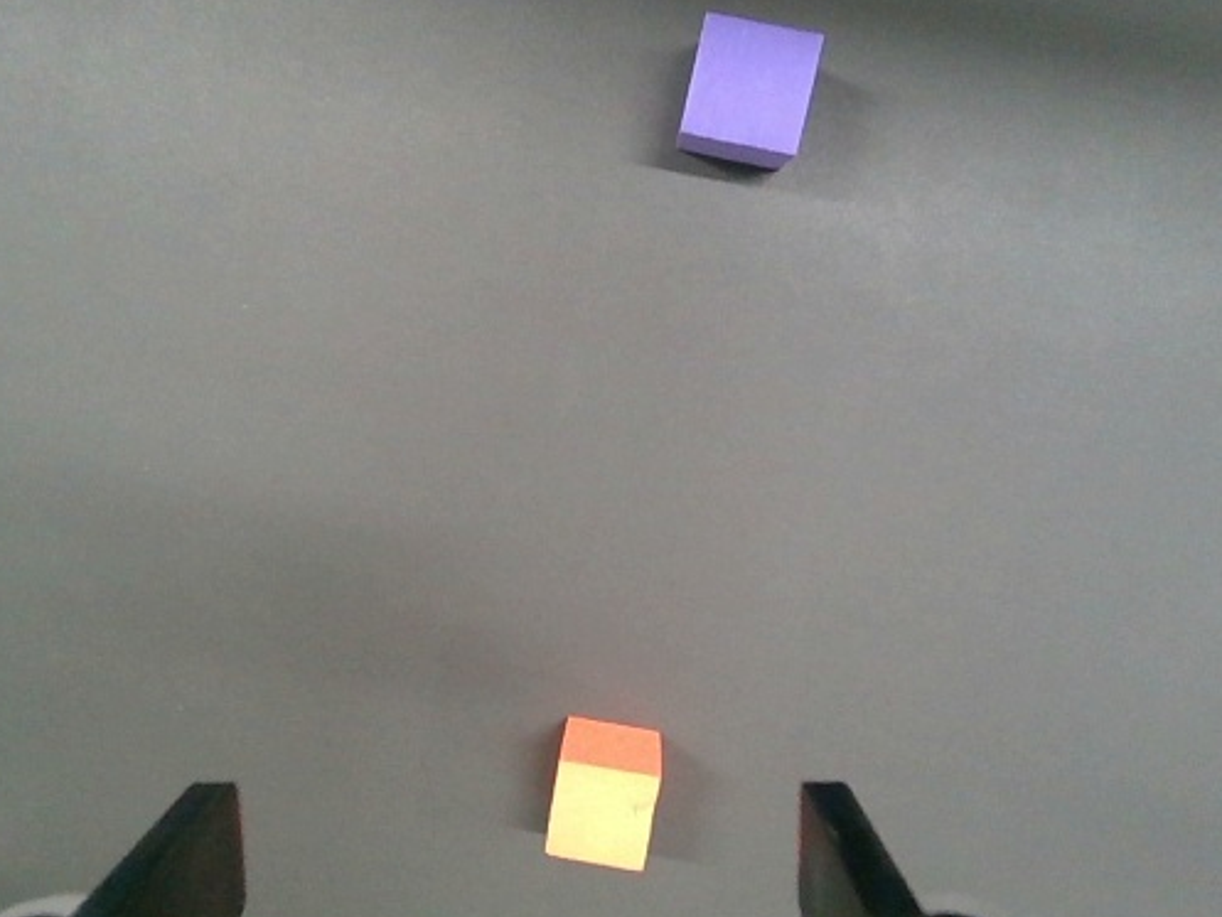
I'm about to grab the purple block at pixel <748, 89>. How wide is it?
2.5 inches
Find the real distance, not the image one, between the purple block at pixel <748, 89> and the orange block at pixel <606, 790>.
15.6 inches
